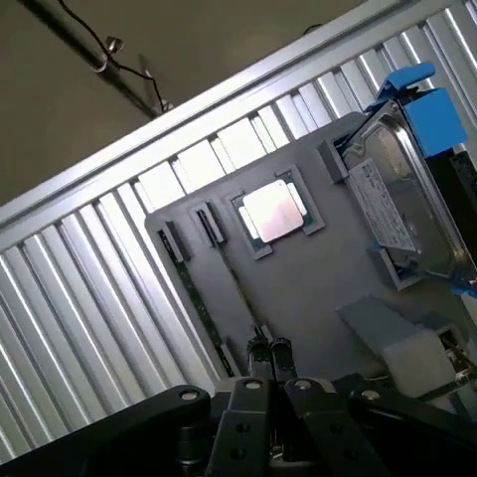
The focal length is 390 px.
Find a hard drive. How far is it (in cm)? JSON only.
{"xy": [424, 208], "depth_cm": 18.7}
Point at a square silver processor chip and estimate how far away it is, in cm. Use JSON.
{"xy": [272, 211], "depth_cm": 31.3}
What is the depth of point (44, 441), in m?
0.353
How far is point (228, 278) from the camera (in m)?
0.329
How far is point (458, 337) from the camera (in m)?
0.284
